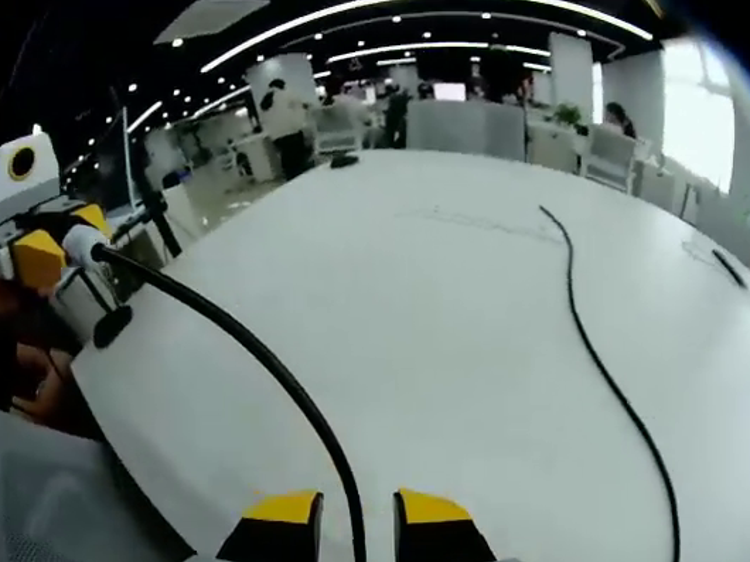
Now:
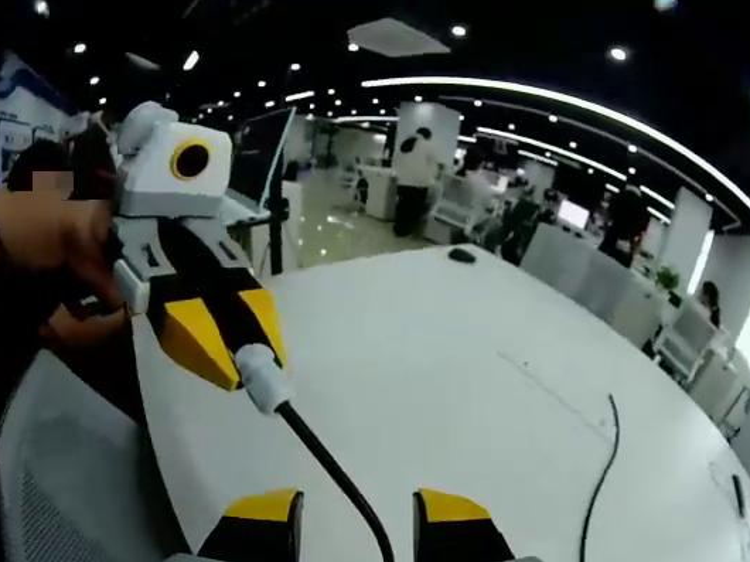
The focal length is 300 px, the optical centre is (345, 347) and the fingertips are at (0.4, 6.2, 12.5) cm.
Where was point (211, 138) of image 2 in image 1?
[31, 140]
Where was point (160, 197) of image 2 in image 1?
[9, 201]
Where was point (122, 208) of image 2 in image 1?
out of view
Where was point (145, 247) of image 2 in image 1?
[7, 238]
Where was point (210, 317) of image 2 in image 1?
[46, 239]
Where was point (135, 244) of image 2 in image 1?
[0, 240]
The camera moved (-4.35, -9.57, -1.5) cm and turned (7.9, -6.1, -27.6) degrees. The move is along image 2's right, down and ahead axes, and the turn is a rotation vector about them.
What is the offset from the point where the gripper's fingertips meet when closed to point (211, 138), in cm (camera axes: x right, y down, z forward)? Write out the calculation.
In image 1: (31, 140)
Lens distortion: too large to triangulate
Depth ~ 14.3 cm
Right of the camera ~ -8.6 cm
Down from the camera ~ -13.4 cm
From the fingertips = (right, down, depth) - fingertips = (-8.6, -13.4, 14.3) - (0.4, 6.2, 12.5) = (-9.0, -19.6, 1.8) cm
Between the fingers? no
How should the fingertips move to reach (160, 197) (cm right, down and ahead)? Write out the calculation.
In image 1: (9, 201)
Lens distortion: too large to triangulate
Depth ~ 14.1 cm
Right of the camera ~ -11.3 cm
Down from the camera ~ -9.2 cm
From the fingertips = (right, down, depth) - fingertips = (-11.3, -9.2, 14.1) - (0.4, 6.2, 12.5) = (-11.7, -15.4, 1.6) cm
Between the fingers? no
